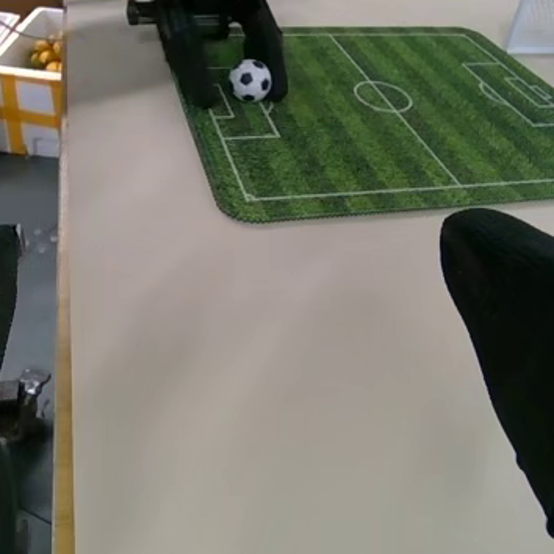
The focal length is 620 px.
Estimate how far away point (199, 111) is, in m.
0.322
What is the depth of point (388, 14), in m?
0.456
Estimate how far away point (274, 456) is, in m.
0.172
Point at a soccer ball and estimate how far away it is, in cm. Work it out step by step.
Position in the image: (248, 77)
Endpoints: (229, 80), (271, 80)
Size in pixels = 271 − 229 = 42 px
Actual size ≈ 2.3 cm
Depth = focal length × actual size / size in pixels = 620 × 2.3 / 42 = 34.0 cm
